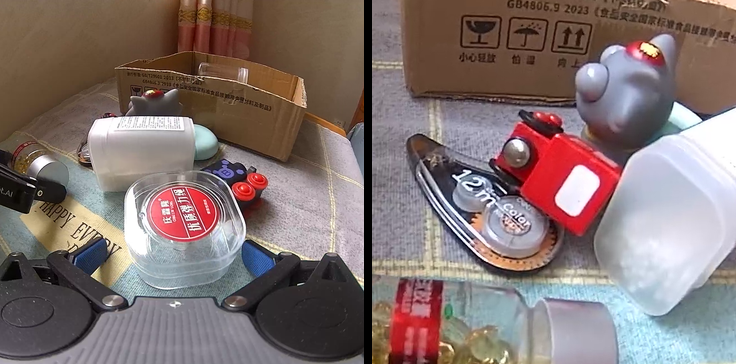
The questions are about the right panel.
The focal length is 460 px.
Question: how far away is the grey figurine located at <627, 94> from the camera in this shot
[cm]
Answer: 18.5

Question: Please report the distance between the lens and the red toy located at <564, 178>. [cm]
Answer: 17.3

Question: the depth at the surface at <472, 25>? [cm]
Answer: 22.6

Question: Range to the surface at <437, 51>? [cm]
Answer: 23.2

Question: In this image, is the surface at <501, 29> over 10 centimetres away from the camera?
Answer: yes

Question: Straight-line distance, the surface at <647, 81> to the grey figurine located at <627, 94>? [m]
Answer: 0.010

